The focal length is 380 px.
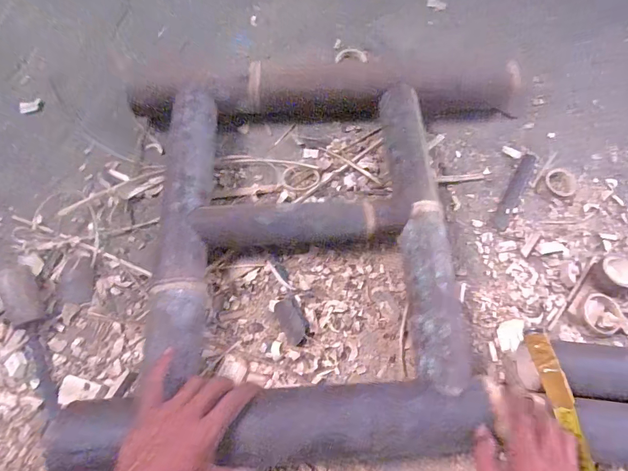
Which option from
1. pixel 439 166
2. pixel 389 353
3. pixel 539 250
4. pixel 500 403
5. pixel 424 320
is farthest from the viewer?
pixel 439 166

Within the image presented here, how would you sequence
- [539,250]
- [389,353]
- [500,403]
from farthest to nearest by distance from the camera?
[539,250] → [389,353] → [500,403]

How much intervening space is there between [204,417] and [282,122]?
465 millimetres

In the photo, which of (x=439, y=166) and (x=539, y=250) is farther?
(x=439, y=166)

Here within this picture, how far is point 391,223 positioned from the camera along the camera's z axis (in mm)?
521

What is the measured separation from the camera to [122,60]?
2.298 feet

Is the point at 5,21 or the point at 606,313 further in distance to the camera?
the point at 5,21

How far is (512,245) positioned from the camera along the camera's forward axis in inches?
22.86

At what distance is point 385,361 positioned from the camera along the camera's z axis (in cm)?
51.7

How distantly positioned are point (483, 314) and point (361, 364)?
0.192m

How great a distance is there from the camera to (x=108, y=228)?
58.7 centimetres

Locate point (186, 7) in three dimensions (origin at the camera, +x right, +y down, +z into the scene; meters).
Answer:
(-0.247, -0.444, 0.756)

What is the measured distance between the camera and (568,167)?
2.107ft

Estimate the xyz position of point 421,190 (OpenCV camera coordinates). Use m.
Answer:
(0.155, -0.064, 0.540)

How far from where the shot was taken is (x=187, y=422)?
15.40 inches

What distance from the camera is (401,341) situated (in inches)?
20.61

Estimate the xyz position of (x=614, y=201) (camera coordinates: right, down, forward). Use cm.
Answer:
(50.2, -5.7, 61.4)

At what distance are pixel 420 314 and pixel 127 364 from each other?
38.4 cm

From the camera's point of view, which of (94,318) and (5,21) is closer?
(94,318)

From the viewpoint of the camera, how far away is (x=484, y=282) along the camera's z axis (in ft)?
1.827

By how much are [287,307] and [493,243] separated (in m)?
0.332

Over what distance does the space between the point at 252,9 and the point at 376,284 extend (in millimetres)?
615

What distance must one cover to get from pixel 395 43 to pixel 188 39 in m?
0.404
